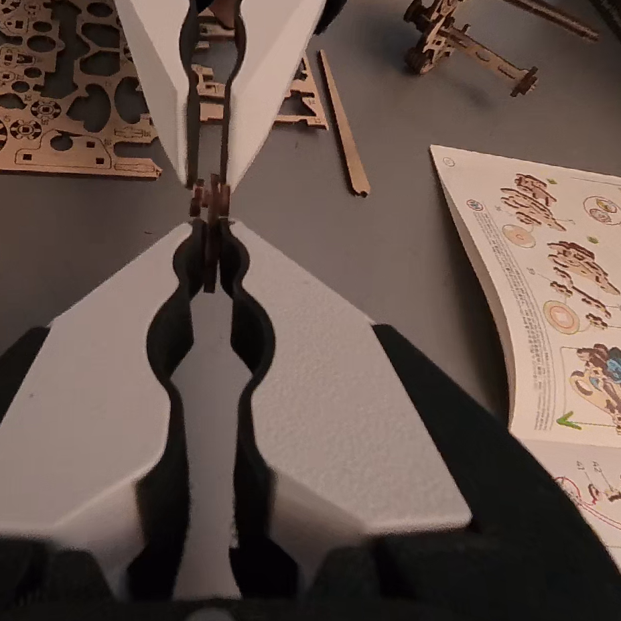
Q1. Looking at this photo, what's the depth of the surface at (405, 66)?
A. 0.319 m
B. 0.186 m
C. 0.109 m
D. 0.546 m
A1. A.

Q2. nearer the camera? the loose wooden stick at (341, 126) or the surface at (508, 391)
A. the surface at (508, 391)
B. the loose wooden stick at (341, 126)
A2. A.

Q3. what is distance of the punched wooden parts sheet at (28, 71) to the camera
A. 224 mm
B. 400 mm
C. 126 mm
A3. A.

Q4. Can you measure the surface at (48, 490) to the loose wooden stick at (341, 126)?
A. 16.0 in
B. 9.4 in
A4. B.

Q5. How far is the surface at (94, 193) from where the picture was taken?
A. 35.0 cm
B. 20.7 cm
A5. B.

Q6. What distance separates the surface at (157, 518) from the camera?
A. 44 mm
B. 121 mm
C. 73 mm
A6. C.

